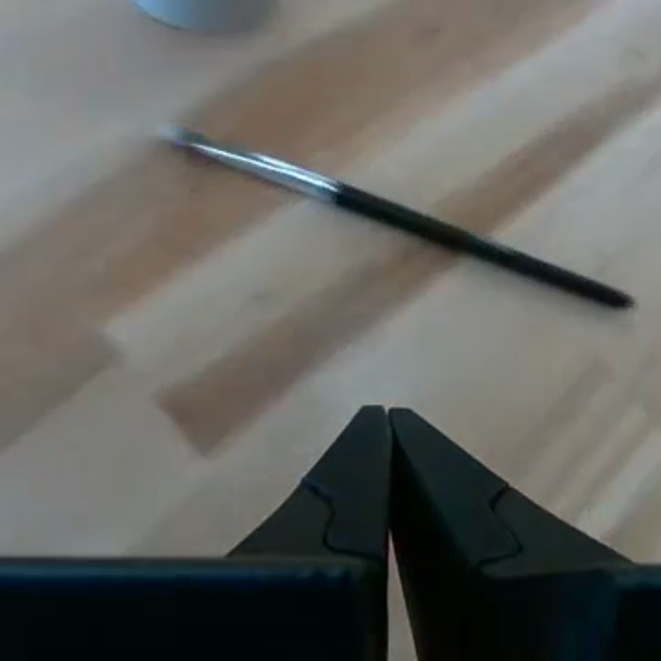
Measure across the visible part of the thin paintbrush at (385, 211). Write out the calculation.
True span ≈ 15.7 cm
Opposite edges: (167, 129), (632, 304)
Span in the image = √((632 - 167)² + (304 - 129)²) = 497 px
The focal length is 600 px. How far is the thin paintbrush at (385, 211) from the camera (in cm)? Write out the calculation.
Depth = focal length × true span / span in the image = 600 × 15.7 / 497 = 19.0 cm
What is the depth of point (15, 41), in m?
0.17
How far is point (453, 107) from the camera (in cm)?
20.3
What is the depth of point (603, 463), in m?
0.18
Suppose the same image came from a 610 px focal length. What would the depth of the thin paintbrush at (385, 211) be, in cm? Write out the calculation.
Depth = focal length × true span / span in the image = 610 × 15.7 / 497 = 19.3 cm
